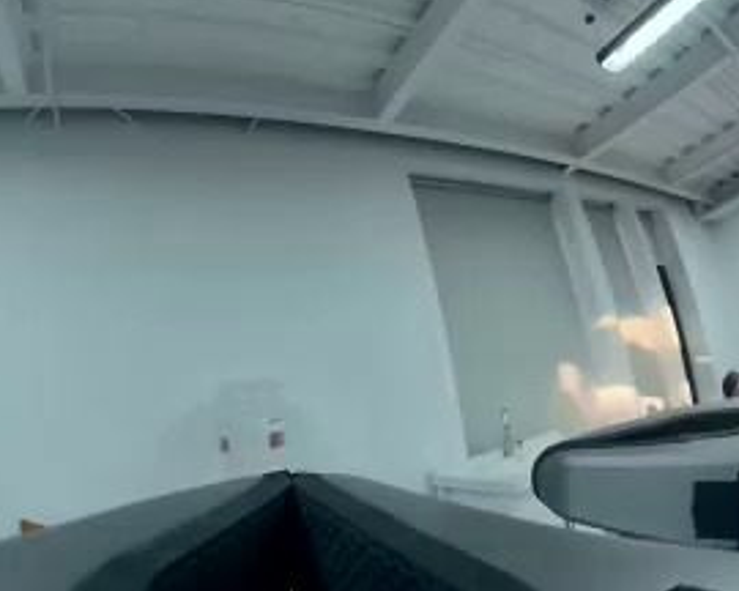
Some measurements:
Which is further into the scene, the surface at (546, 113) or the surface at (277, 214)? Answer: surface at (546, 113)
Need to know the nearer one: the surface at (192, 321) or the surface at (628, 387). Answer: surface at (192, 321)
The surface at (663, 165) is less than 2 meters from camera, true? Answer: no
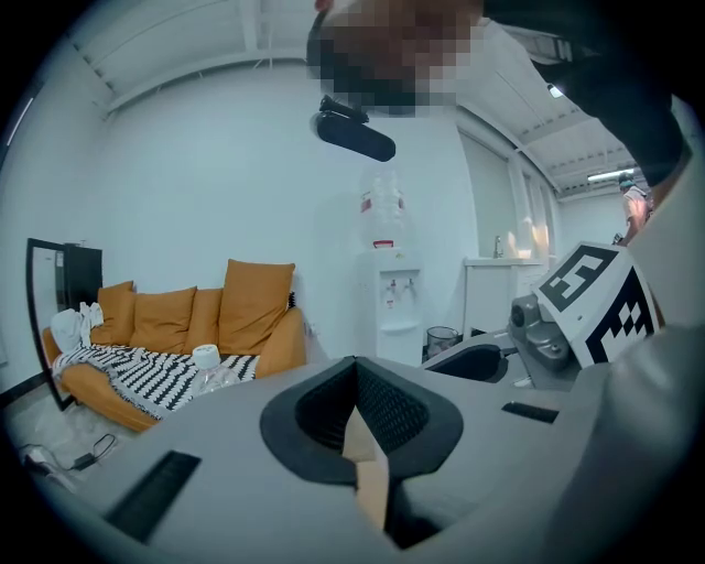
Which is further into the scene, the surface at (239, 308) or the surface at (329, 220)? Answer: surface at (329, 220)
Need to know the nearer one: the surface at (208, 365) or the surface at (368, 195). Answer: surface at (208, 365)
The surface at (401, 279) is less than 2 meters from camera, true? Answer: yes
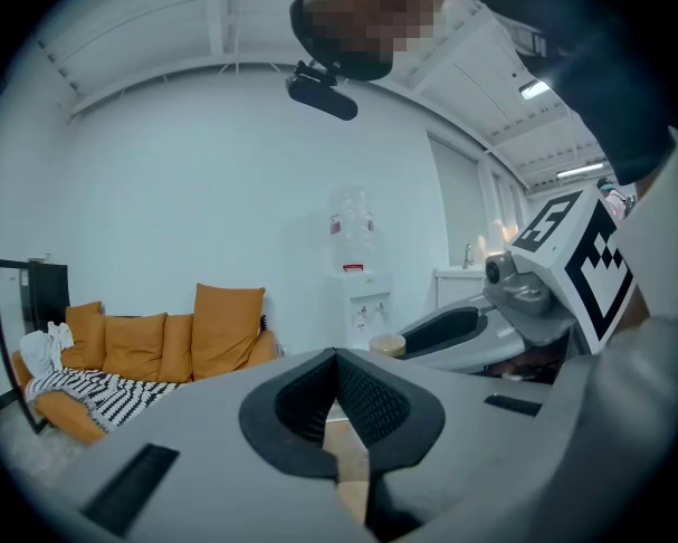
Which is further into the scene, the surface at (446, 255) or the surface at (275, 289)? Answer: surface at (446, 255)
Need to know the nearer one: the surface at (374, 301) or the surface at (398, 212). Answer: surface at (374, 301)
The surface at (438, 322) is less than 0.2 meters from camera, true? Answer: yes
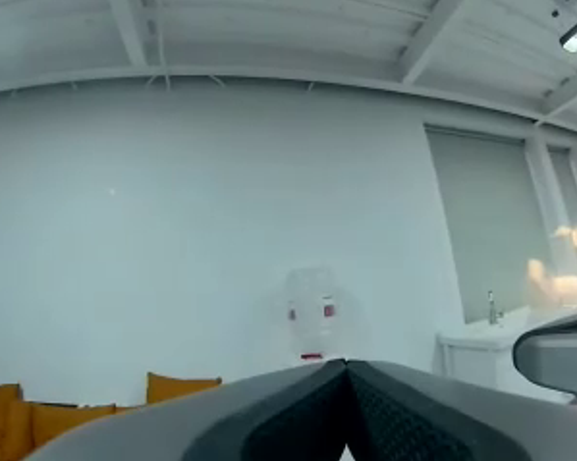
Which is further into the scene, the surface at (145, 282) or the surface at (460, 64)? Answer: surface at (460, 64)
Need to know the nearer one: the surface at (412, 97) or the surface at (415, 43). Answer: surface at (415, 43)
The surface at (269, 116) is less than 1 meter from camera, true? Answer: no
